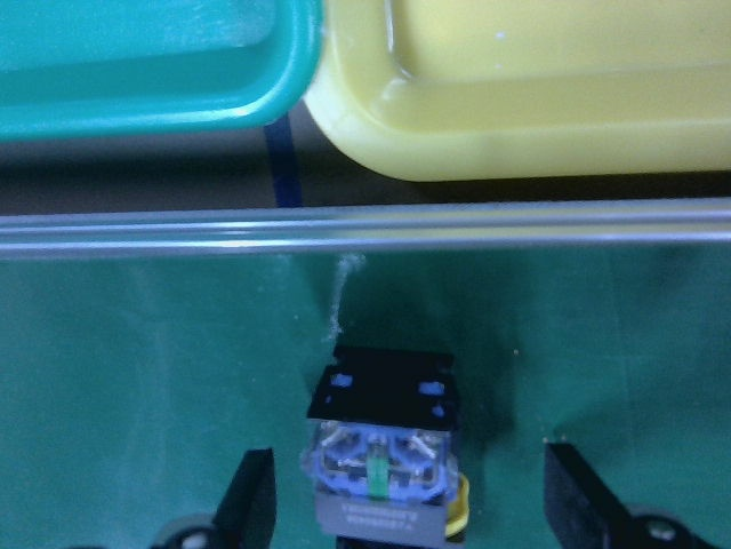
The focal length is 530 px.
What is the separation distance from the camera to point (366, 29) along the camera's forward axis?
154 mm

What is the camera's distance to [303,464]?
0.521 feet

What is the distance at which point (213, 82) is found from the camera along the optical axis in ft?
0.530

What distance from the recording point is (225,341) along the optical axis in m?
0.194

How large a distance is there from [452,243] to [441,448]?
6.1 centimetres

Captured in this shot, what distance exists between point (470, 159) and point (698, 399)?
0.363 feet

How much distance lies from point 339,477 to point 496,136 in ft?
0.351

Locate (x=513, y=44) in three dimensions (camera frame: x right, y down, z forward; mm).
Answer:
(44, -70, 160)

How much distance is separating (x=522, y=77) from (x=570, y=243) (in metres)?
0.070

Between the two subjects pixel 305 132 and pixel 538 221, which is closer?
pixel 538 221

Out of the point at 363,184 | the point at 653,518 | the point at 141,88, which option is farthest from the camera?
the point at 363,184

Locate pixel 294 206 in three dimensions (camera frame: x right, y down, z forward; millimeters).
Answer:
(-28, -26, 199)

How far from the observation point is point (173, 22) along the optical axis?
0.172 m

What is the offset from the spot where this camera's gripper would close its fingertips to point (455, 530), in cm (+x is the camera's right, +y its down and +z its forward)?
(1.6, 2.2, 0.6)

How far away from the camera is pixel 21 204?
221 millimetres

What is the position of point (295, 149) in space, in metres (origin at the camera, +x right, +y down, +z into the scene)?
(-0.026, -0.045, 0.190)

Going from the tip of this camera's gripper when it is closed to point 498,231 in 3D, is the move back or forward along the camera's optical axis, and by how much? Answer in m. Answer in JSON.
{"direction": "back", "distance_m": 0.037}

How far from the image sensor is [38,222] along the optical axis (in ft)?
0.533

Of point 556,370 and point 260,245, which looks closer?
point 260,245

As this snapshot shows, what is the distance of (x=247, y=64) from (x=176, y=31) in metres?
0.031

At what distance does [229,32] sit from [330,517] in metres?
0.154

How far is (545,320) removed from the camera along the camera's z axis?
0.171m

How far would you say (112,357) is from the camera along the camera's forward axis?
0.202 m

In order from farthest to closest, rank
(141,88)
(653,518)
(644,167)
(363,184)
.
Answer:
(363,184)
(141,88)
(644,167)
(653,518)

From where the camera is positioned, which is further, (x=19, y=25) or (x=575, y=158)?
(x=19, y=25)

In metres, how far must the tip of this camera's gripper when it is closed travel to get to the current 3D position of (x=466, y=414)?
0.040

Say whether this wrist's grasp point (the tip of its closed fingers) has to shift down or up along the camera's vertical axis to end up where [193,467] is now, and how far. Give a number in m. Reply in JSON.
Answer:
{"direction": "down", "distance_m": 0.020}
